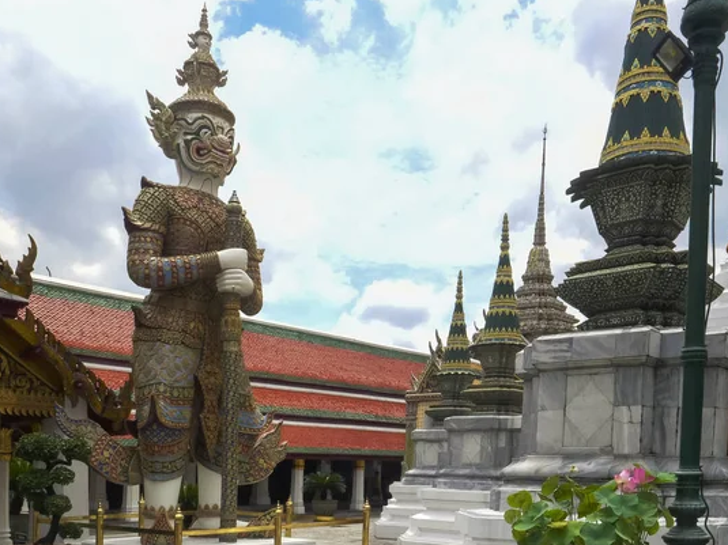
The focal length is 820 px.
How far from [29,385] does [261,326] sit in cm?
2068

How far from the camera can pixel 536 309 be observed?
94.7ft

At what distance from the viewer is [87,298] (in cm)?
2321

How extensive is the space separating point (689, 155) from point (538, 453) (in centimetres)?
303

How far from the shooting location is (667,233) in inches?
296

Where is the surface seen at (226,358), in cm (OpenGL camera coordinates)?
(-130, -81, -777)

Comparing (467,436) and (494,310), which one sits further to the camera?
(494,310)

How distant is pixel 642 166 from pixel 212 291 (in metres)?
4.31

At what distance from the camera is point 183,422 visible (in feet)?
25.6

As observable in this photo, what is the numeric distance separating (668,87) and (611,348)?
270cm

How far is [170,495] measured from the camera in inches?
306

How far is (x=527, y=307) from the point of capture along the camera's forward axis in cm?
2916

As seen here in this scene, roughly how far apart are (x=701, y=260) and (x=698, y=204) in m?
0.35

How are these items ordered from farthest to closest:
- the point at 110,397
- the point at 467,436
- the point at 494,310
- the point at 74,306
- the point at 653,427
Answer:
the point at 74,306
the point at 494,310
the point at 467,436
the point at 110,397
the point at 653,427

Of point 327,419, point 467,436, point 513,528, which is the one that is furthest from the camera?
point 327,419

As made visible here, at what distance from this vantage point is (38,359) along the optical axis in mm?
8948

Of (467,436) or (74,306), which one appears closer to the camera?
(467,436)

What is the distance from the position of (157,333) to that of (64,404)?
2.05m

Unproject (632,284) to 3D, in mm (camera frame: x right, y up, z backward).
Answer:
(2364, -108, -7206)

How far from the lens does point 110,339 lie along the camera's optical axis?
22300mm

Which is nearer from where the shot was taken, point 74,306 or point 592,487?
point 592,487

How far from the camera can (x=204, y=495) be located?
8110mm

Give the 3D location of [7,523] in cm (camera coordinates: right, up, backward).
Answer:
(-440, -311, -1019)
